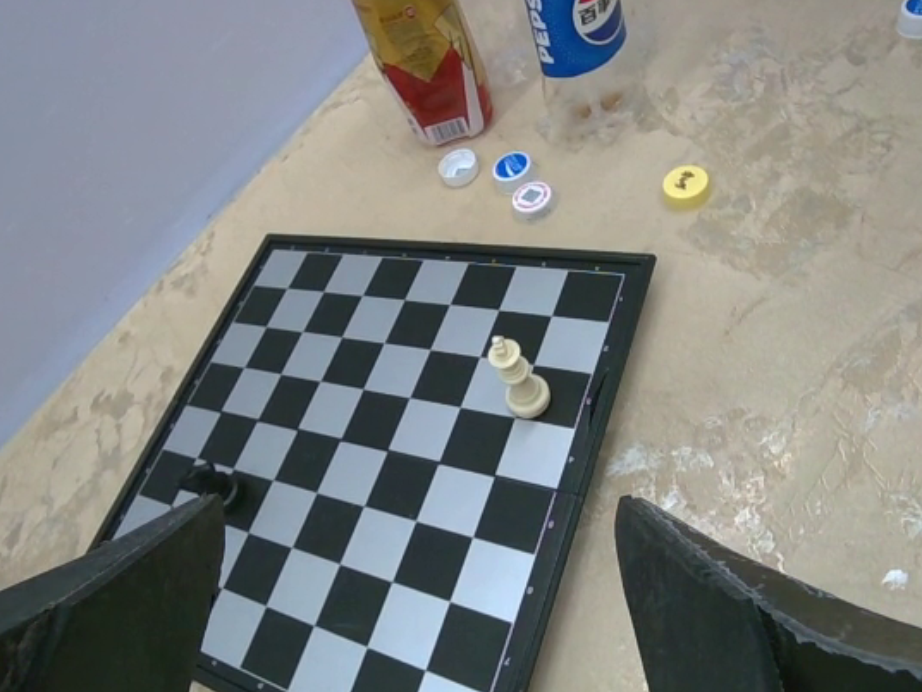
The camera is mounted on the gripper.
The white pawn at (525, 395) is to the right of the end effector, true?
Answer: Yes
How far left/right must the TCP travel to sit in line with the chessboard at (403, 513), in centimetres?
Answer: 2.0 cm left
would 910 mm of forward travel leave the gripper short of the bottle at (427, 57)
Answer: No
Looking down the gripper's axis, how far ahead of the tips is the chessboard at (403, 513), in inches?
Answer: Around 4.9 in
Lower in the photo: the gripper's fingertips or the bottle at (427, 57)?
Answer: The gripper's fingertips
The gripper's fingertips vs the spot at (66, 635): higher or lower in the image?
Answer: Higher
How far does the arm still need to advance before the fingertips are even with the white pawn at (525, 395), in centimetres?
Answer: Around 16.5 cm
